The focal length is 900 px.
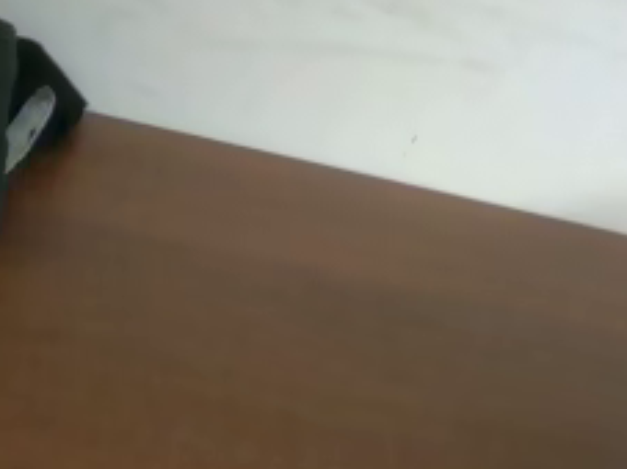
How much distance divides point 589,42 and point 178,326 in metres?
0.348

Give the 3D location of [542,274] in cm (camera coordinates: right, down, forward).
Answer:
(14.0, 2.5, 58.7)

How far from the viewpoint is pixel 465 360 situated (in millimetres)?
473

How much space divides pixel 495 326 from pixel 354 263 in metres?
0.085

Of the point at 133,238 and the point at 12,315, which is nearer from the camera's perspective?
the point at 12,315

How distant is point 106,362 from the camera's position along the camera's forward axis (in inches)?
15.24

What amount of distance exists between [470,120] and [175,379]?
0.324 meters

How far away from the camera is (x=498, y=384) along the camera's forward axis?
465mm

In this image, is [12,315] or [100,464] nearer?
[100,464]

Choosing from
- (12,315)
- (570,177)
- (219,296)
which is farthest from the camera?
(570,177)

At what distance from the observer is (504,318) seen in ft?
1.717

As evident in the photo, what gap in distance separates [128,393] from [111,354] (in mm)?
26

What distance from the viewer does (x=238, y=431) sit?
374 millimetres

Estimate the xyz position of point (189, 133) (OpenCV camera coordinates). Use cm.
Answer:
(-8.8, -7.0, 62.4)

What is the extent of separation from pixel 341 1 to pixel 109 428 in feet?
1.121

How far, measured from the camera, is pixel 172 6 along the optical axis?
1.905 feet

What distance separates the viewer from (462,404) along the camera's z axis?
1.448 ft

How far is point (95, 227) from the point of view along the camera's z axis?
483 mm

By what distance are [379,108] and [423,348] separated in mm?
209

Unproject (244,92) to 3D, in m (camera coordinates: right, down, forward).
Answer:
(-0.049, -0.097, 0.612)

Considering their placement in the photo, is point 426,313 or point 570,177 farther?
point 570,177

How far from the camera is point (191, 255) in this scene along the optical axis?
1.593 feet

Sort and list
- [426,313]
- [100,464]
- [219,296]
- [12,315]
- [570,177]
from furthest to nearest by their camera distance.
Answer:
[570,177] > [426,313] > [219,296] > [12,315] > [100,464]
